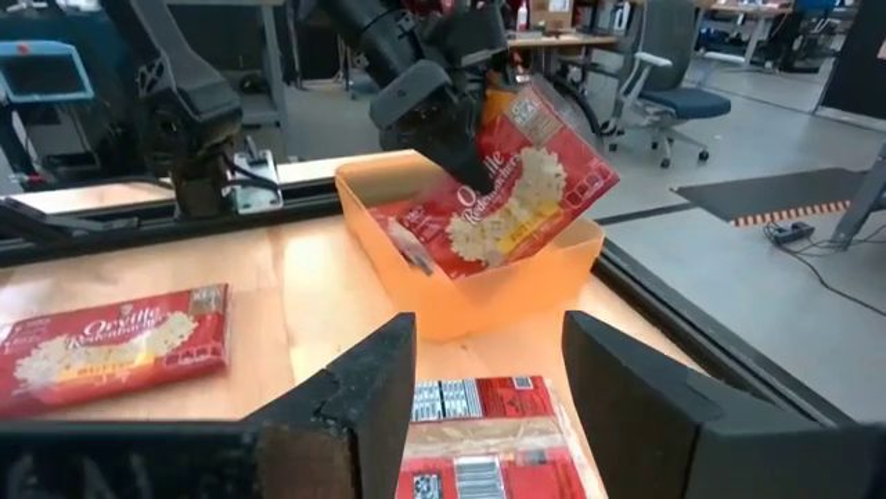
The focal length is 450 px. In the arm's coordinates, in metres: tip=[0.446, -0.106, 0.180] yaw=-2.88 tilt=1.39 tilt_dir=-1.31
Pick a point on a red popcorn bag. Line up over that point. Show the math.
Red popcorn bag: pixel (533, 196)
Where the gripper would land: below the image
Error right in the image ≈ 0.059 m
Error up in the image ≈ 0.236 m
Image right, in the arm's axes = (cos(yaw), sin(yaw)) = (cos(-2.88), sin(-2.88)) = (-0.966, -0.259)
Image up, in the arm's axes = (-sin(yaw), cos(yaw)) = (0.259, -0.966)
Move = error right × image right + error up × image up = 0.059 × (-0.966, -0.259) + 0.236 × (0.259, -0.966) = (0.004, -0.243) m
Goal = tip + move = (0.446, -0.106) + (0.004, -0.243) = (0.450, -0.349) m
Distance to move = √(0.004² + (-0.243)²) = 0.243 m
Already lined up (within 0.02 m)? 0.243 ≥ 0.02, so no
